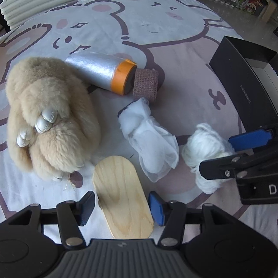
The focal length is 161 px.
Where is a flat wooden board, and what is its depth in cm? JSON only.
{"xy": [122, 200], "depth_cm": 14.0}
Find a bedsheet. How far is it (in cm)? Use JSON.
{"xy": [176, 54], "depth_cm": 21.9}
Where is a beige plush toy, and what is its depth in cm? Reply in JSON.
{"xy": [48, 116], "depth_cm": 12.7}
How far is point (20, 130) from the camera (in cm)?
13.0
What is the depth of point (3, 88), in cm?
21.9
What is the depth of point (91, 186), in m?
0.177
